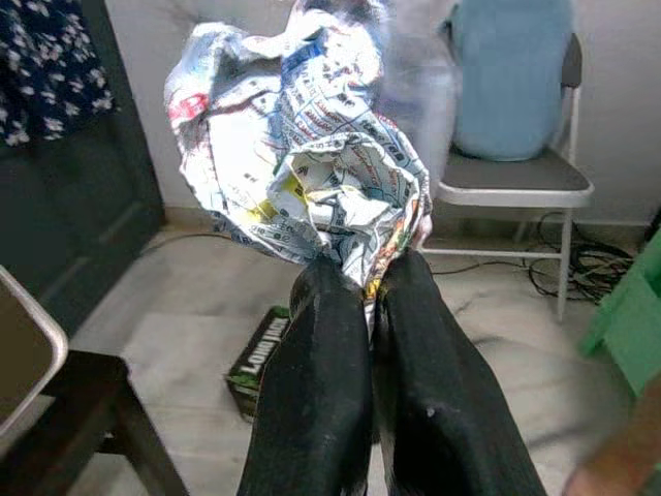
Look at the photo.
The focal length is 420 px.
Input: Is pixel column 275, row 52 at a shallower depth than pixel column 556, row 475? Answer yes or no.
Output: yes
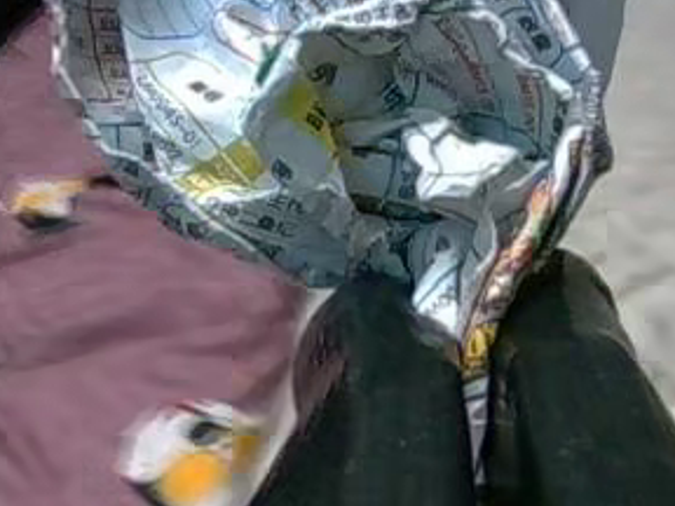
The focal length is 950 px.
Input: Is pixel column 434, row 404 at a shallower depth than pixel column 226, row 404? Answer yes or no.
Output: yes
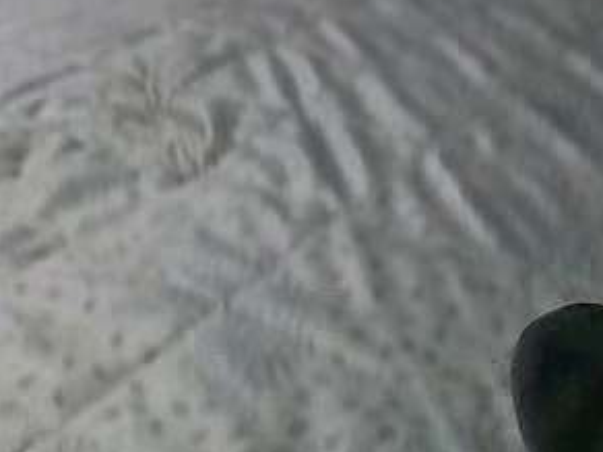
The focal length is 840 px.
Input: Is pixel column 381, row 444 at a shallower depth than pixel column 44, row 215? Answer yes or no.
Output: yes
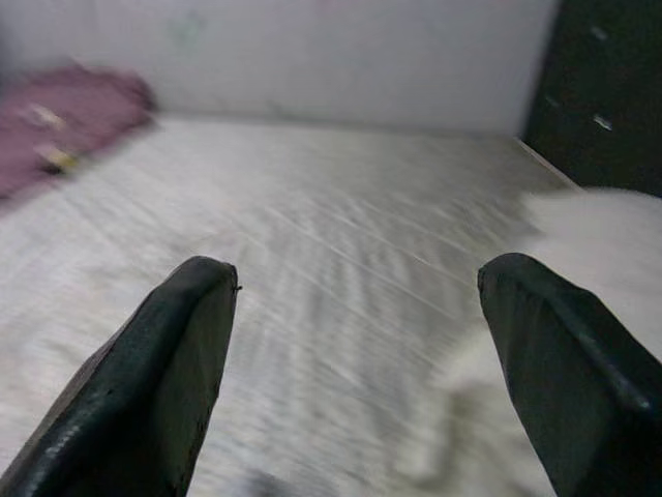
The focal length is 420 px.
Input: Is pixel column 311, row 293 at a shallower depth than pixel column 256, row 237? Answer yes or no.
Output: yes
